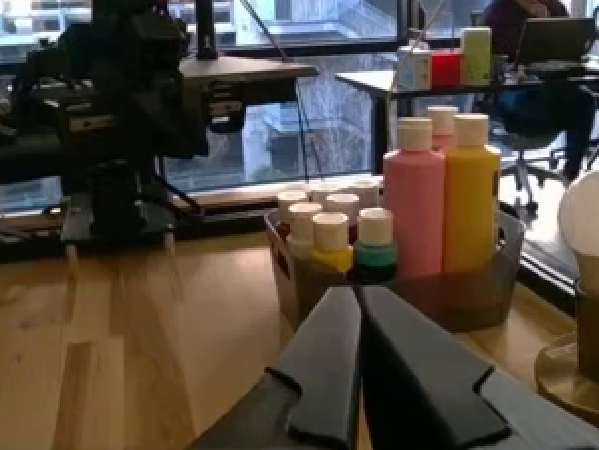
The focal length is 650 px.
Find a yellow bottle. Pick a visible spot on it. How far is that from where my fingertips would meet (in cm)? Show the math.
Where the fingertips would meet: at (368, 309), depth ≈ 10.9 cm
Yellow bottle: at (473, 157), depth ≈ 50.4 cm
Ahead = object depth - fingertip depth = 50.4 - 10.9 = 39.5 cm
Right of the fingertips ≈ 12.0 cm
Down from the fingertips ≈ -5.1 cm
Total distance = sqrt(ahead^2 + right^2 + down^2) = sqrt(39.5^2 + 12.0^2 + (-5.1)^2) = 41.6 cm
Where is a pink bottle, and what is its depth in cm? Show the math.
Pixel: (415, 163)
Edge pixels: (413, 117), (413, 276)
Size in the image = 276 - 117 = 159 px
Actual size ≈ 12.5 cm
Distance from the camera = focal length * actual size / size in the image = 650 * 12.5 / 159 = 51.1 cm
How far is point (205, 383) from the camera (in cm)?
46.4
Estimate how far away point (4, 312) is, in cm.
58.9
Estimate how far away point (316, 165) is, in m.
3.686
